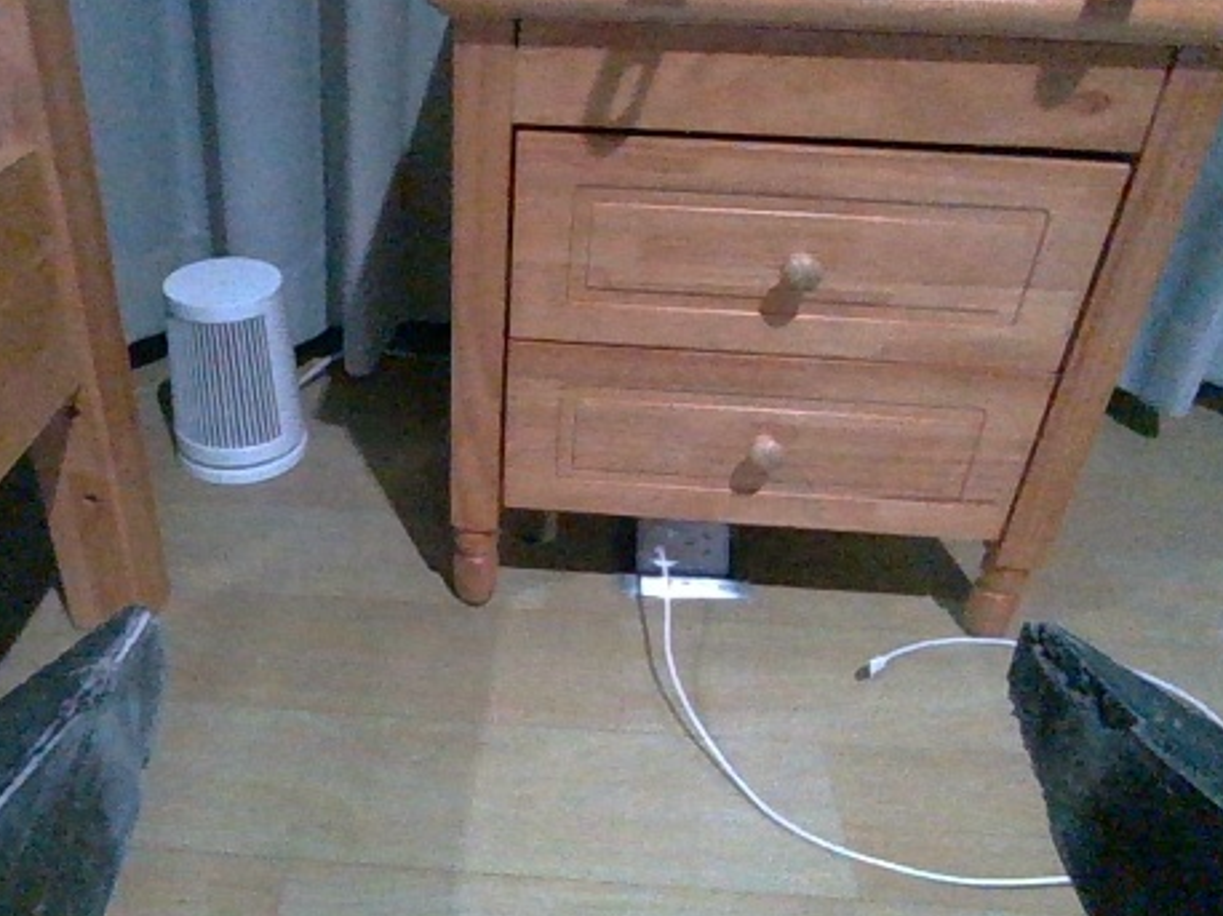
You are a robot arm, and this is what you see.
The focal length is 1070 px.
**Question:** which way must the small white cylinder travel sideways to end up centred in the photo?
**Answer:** Right.

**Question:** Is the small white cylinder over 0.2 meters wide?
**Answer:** No.

